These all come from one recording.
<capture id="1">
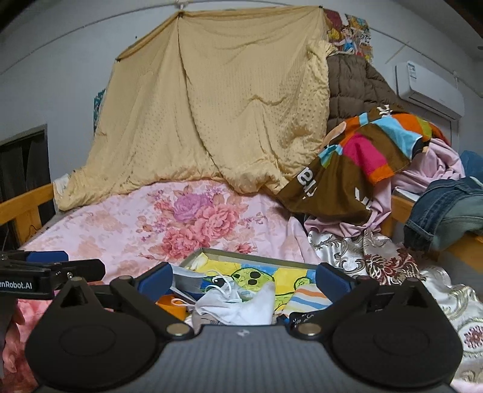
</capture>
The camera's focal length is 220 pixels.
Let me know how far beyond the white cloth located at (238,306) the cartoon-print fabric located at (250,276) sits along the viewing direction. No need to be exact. 166 millimetres.
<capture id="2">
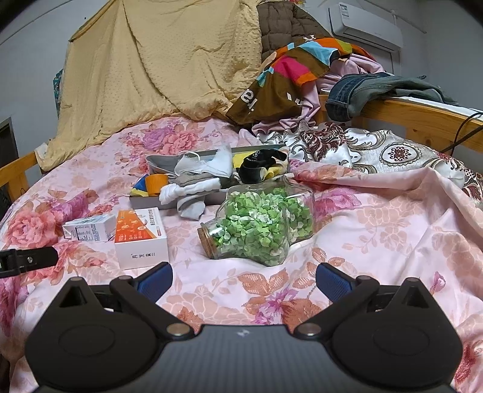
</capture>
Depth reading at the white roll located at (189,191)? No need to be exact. 389 millimetres.
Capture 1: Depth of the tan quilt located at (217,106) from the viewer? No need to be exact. 966 millimetres.
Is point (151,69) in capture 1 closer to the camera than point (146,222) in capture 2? No.
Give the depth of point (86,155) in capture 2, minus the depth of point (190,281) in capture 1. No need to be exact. 310 millimetres.
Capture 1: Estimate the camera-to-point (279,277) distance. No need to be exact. 473 millimetres.
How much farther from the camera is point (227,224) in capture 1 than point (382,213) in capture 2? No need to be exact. 420 millimetres.
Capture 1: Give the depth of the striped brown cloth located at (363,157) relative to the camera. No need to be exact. 528 millimetres.
